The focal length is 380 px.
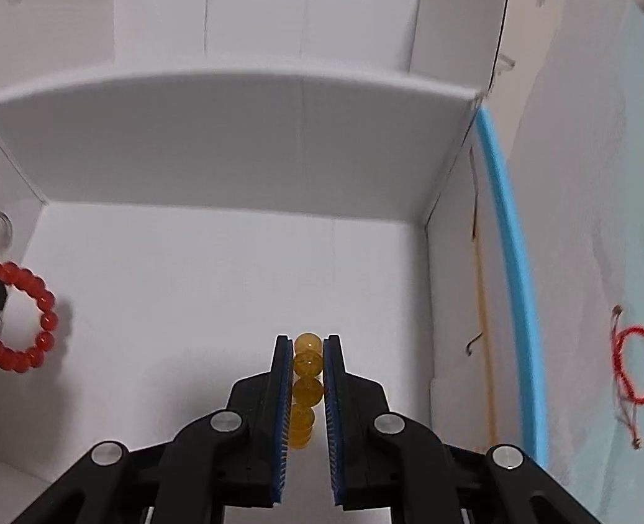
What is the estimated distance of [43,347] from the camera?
0.584 feet

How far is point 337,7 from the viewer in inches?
13.23

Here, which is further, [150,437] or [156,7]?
[156,7]

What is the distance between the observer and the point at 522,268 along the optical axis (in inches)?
5.24

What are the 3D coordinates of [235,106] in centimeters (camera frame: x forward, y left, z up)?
(19.3, 4.7, 8.4)

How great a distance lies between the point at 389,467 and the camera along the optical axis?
0.222 feet

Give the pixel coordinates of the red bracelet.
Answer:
(43,321)

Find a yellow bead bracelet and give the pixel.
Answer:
(306, 390)

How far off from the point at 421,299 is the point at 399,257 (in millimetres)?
34

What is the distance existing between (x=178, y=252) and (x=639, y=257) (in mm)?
408

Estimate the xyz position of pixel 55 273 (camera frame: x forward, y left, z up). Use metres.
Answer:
(0.247, 0.208, -0.010)

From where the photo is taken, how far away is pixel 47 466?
182 millimetres

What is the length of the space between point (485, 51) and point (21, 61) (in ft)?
1.115

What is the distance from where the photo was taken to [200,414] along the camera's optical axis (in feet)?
0.691

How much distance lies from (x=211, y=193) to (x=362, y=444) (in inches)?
8.88

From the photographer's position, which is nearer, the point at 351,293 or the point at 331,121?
the point at 331,121

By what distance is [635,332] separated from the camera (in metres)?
0.235

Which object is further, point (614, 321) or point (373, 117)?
point (614, 321)

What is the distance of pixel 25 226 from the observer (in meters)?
0.252
